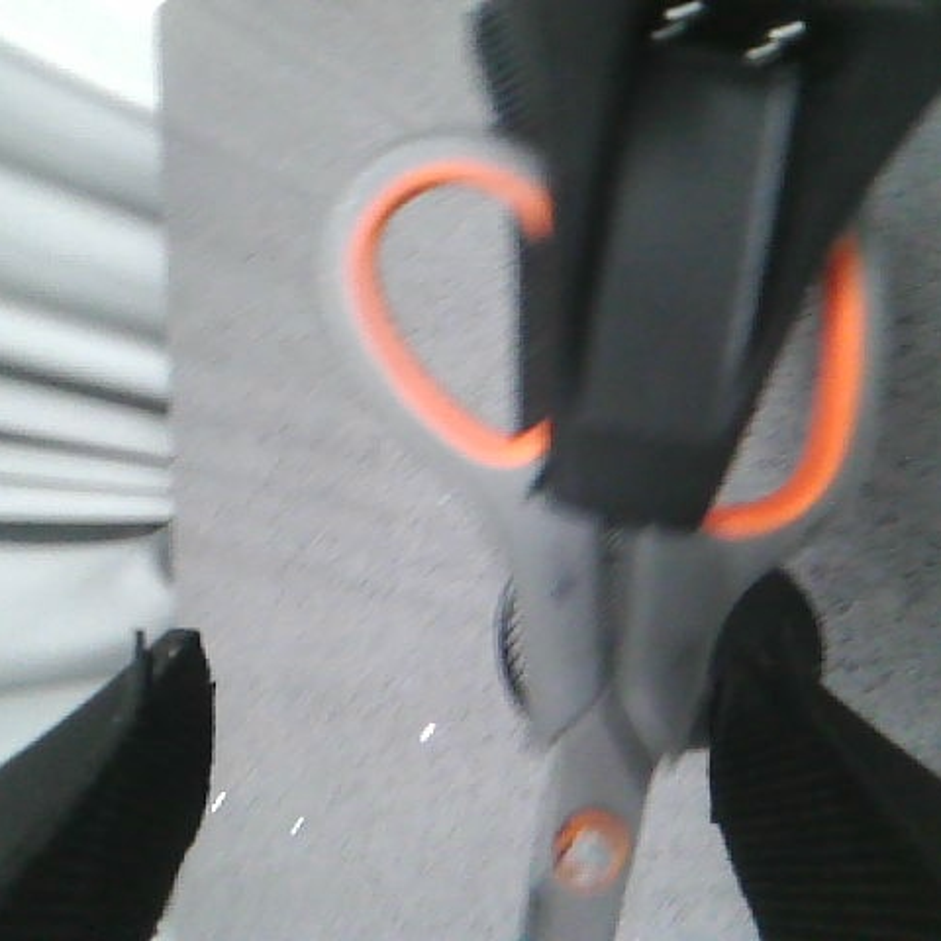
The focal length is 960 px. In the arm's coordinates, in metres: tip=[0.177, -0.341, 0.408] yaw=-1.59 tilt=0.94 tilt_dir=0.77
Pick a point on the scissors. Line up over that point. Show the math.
Scissors: at (626, 606)
Going straight down, the gripper lands at: (596, 706)
Offset right in the image ~ 0.006 m
Offset up in the image ~ 0.014 m
Image right, in the arm's axes = (cos(yaw), sin(yaw)) = (cos(-1.59), sin(-1.59)) = (-0.019, -1.000)
Image up, in the arm's axes = (-sin(yaw), cos(yaw)) = (1.000, -0.019)
Move = offset right * image right + offset up * image up = 0.006 * (-0.019, -1.000) + 0.014 * (1.000, -0.019) = (0.014, -0.006) m
Goal = tip + move = (0.177, -0.341) + (0.014, -0.006) = (0.191, -0.347) m
Distance to move = sqrt(0.014**2 + (-0.006)**2) = 0.015 m
Lined up before the move (within 0.02 m)? 0.015 < 0.02, so yes
